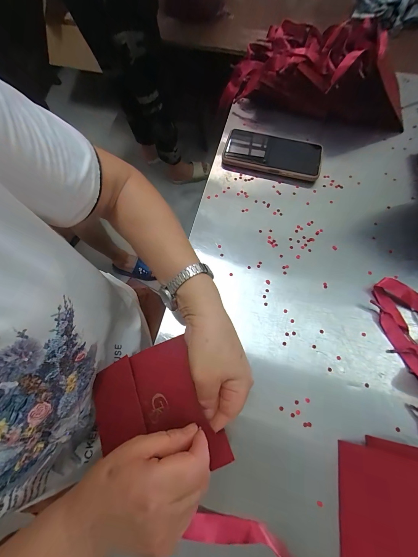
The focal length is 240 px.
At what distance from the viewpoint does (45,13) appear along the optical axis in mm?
1186

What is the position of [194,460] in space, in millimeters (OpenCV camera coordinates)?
(-11, 141, 185)

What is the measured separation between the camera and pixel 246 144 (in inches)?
19.19

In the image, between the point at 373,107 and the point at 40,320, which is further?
the point at 373,107

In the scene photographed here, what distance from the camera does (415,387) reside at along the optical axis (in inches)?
11.43

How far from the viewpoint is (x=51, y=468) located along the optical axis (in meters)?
0.253

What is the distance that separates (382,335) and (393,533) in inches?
7.63

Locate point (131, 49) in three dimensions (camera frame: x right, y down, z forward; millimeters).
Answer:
(-250, -739, 768)

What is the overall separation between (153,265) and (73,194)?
10.4 cm

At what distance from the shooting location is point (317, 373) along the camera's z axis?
296 mm

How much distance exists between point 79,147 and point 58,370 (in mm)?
216

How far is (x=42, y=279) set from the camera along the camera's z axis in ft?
0.657

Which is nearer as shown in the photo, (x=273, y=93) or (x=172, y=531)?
(x=172, y=531)

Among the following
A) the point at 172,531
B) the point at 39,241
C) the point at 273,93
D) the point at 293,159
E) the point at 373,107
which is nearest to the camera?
the point at 172,531

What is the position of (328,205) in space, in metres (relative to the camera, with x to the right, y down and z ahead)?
(0.193, -0.118, 0.383)

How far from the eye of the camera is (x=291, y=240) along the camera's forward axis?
1.185 ft

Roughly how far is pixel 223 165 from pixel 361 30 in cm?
33.7

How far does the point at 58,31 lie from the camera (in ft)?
4.001

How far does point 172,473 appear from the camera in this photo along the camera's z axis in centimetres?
17.5

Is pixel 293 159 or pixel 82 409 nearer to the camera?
pixel 82 409

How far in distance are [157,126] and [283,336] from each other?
1.099 meters

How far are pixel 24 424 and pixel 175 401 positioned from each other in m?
0.131

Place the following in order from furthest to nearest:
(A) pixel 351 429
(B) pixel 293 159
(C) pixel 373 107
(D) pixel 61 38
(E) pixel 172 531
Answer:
(D) pixel 61 38 > (B) pixel 293 159 > (C) pixel 373 107 > (A) pixel 351 429 > (E) pixel 172 531
